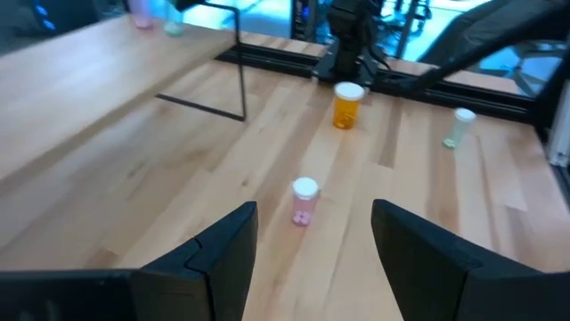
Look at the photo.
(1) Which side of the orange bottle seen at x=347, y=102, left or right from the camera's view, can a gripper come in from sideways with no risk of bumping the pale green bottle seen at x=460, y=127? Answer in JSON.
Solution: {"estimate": "left"}
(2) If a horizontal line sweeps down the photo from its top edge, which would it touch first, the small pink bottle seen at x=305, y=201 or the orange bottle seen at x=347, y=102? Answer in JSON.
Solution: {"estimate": "the orange bottle"}
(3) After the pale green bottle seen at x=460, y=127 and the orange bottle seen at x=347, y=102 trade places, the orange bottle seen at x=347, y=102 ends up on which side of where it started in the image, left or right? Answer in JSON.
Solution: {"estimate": "right"}
